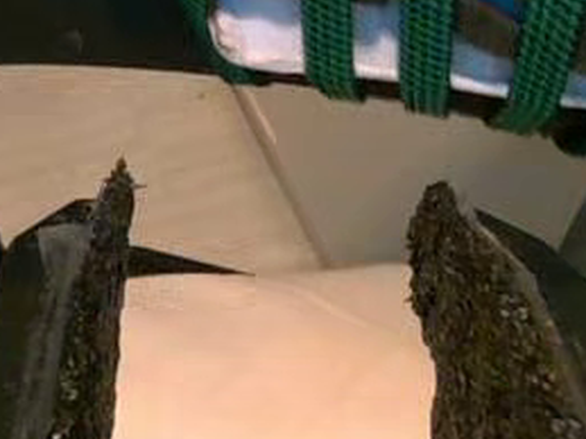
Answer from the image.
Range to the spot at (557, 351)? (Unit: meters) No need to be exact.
0.08 meters

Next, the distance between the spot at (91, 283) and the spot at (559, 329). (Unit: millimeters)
43 millimeters

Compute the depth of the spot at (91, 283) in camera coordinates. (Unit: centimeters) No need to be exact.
9 centimeters

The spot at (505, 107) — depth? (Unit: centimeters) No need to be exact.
30 centimeters

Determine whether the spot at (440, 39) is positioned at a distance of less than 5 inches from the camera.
nope

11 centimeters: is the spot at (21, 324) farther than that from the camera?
nope

